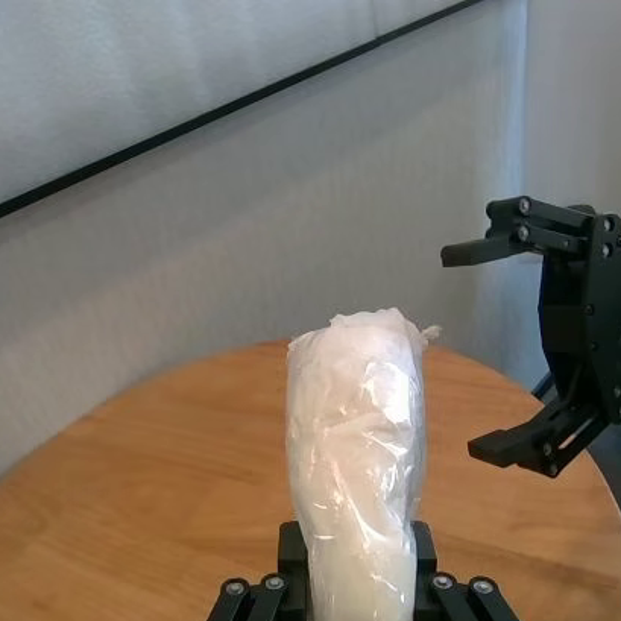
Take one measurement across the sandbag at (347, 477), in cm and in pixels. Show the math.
Actual span: about 3.6 cm
Edge pixels: (289, 473), (420, 484)
Apparent span = sqrt((420 - 289)^2 + (484 - 473)^2) = 131 px
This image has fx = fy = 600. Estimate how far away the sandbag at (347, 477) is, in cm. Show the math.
Depth = focal length * actual span / apparent span = 600 * 3.6 / 131 = 16.5 cm
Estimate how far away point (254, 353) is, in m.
0.71
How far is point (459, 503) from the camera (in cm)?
46.0
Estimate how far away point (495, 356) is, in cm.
143.5
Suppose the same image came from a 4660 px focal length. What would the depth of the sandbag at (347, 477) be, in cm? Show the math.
Depth = focal length * actual span / apparent span = 4660 * 3.6 / 131 = 128.1 cm
